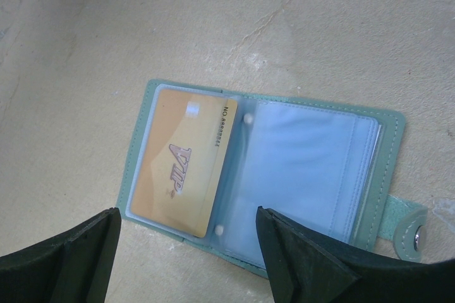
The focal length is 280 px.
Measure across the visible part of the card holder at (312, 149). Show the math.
Physical size ~ 16.1 cm
Edge pixels: (126, 165), (385, 201)
Size in pixels = sqrt((385 - 126)**2 + (201 - 165)**2) = 261 px
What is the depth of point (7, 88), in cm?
28.7
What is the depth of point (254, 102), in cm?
16.3
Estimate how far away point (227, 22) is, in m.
0.189
